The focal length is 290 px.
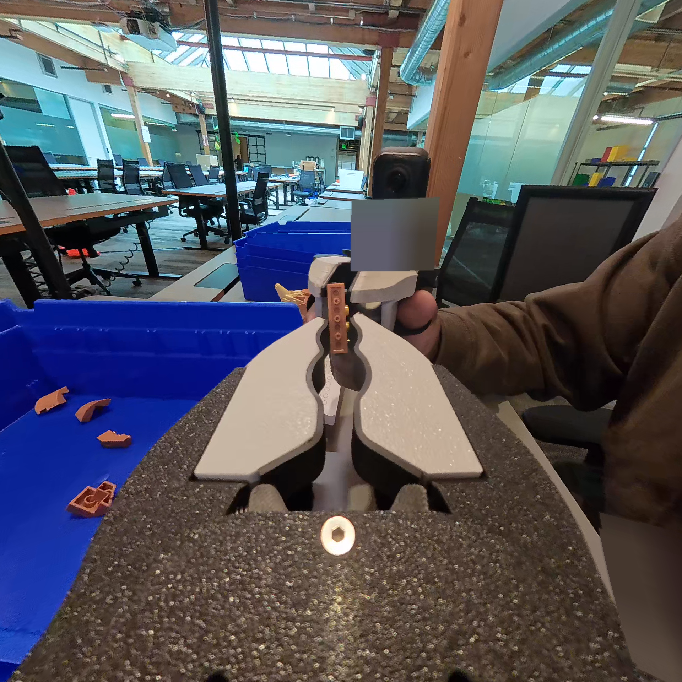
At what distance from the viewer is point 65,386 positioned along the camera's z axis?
299mm

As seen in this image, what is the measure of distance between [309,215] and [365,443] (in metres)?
2.368

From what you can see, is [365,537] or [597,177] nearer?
[365,537]

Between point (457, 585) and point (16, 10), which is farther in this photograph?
point (16, 10)

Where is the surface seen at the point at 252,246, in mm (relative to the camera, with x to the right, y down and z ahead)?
(-221, -235, 713)

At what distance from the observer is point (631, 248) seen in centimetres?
32.1

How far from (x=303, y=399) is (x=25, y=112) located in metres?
8.226

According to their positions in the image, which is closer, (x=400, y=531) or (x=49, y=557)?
(x=400, y=531)

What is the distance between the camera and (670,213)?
1625 mm

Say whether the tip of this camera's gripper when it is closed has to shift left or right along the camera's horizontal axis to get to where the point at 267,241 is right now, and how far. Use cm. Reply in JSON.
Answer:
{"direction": "left", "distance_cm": 17.9}

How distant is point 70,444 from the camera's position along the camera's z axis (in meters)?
0.246

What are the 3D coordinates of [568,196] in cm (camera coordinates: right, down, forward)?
(52.2, -33.1, 65.6)

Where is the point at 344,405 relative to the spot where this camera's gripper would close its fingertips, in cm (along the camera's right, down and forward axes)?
(0.5, 9.1, 21.7)

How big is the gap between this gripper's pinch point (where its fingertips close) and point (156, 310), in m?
0.200

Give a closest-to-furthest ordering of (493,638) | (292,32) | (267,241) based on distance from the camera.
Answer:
(493,638)
(267,241)
(292,32)

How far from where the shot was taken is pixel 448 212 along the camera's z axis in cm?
152.6

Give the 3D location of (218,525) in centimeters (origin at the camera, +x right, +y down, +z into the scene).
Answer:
(-2.2, 3.3, 5.1)

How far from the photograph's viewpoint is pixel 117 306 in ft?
0.846

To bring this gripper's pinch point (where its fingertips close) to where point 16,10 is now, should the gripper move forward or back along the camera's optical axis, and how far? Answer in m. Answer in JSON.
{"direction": "forward", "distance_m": 4.080}

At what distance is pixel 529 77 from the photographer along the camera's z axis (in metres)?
3.278

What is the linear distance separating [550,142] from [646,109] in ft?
9.239

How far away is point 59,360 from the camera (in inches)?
11.30

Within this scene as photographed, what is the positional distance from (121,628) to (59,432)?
313 millimetres

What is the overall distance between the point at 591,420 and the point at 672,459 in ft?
0.888

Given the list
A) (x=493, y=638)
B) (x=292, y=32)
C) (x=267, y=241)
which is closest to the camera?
(x=493, y=638)

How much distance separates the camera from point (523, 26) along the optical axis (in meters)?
3.008

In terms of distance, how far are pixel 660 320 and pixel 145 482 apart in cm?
39.4
